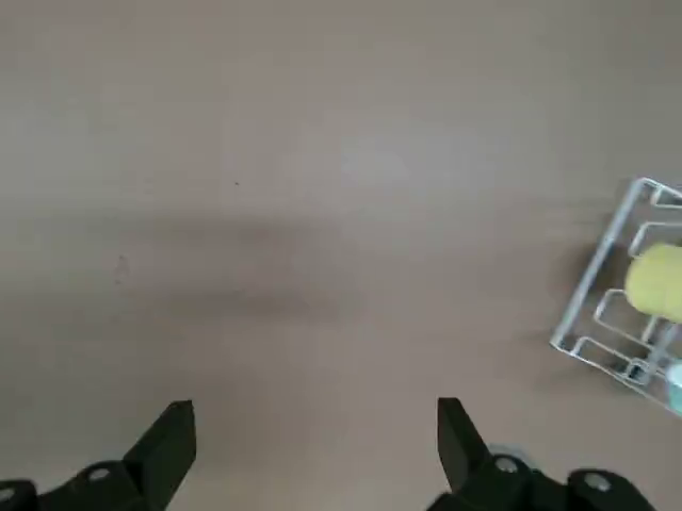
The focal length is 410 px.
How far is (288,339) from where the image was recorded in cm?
50.0

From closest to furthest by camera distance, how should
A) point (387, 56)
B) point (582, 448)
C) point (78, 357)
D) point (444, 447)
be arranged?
1. point (444, 447)
2. point (387, 56)
3. point (78, 357)
4. point (582, 448)

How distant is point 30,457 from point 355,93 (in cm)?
59.1

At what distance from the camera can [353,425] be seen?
1.702ft

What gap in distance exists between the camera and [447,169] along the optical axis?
480 mm

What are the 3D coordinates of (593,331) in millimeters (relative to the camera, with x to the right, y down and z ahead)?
(314, 93, 513)

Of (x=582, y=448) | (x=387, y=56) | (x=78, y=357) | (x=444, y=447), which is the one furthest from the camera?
(x=582, y=448)

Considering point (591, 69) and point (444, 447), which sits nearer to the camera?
point (444, 447)

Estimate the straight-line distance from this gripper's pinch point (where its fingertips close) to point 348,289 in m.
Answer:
0.340

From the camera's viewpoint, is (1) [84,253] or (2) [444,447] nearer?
(2) [444,447]

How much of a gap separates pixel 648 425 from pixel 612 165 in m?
0.342

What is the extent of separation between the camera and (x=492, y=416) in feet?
1.722

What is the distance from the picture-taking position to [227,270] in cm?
48.6

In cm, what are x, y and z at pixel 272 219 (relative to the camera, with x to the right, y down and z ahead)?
(-8.1, -4.4, 48.0)

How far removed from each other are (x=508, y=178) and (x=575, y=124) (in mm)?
100

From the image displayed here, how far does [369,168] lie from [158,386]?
1.203ft

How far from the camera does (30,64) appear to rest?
1.467ft

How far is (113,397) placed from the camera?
50.1cm

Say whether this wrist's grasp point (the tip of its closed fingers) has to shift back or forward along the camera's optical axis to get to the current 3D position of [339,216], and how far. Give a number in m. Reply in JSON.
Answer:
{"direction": "forward", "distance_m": 0.327}

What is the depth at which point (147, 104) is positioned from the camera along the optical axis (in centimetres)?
45.7

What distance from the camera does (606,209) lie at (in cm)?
49.4

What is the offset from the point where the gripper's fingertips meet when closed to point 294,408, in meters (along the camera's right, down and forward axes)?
(-0.051, 0.134, 0.357)

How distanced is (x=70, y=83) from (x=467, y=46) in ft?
1.454

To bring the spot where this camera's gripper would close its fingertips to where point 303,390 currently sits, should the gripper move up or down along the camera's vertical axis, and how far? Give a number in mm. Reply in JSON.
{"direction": "down", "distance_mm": 110}

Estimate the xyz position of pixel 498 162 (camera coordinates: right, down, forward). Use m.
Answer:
(0.182, -0.111, 0.481)

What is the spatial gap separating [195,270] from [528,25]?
474 mm
